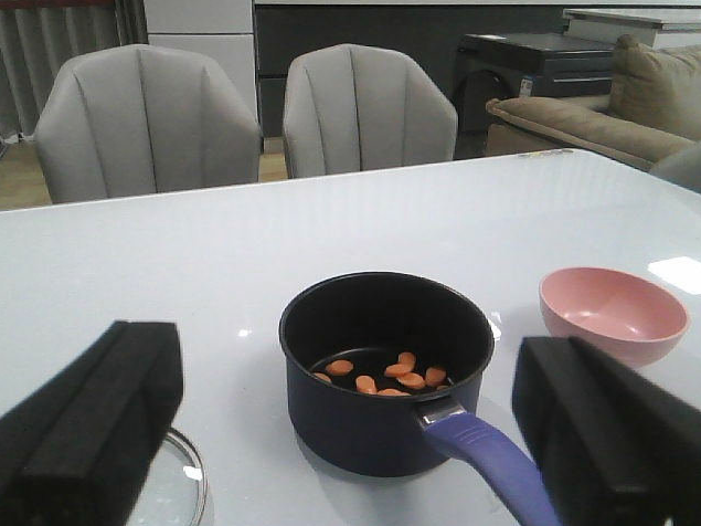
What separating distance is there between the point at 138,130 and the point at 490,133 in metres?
1.233

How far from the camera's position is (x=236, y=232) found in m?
0.775

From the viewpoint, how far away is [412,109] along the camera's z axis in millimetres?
1430

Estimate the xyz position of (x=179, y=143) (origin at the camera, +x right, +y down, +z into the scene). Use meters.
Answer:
(-0.412, -0.289, 1.299)

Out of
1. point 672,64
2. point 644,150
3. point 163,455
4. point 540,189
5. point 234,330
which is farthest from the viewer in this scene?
point 672,64

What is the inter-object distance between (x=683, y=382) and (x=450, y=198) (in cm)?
47.0

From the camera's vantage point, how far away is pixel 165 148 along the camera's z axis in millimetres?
1302

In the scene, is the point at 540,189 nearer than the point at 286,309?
No

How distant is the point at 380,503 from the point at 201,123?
1090 millimetres

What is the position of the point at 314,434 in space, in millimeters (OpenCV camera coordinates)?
(-28, 131, 421)

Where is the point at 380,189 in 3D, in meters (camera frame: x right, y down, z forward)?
(0.052, -0.127, 0.933)

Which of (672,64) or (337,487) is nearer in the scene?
(337,487)

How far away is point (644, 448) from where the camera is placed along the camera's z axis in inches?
3.06

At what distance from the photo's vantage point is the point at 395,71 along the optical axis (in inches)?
56.08

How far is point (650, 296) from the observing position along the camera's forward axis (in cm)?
56.3

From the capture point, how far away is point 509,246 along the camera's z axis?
0.758 m

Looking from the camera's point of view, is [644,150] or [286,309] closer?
[286,309]

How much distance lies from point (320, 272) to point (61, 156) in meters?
0.755

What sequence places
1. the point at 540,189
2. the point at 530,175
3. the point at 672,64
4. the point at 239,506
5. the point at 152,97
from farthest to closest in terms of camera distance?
the point at 672,64
the point at 152,97
the point at 530,175
the point at 540,189
the point at 239,506

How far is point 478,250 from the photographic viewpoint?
0.746 metres

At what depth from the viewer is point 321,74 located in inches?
53.70

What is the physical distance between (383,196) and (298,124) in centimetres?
47.7

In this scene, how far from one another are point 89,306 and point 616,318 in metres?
0.570
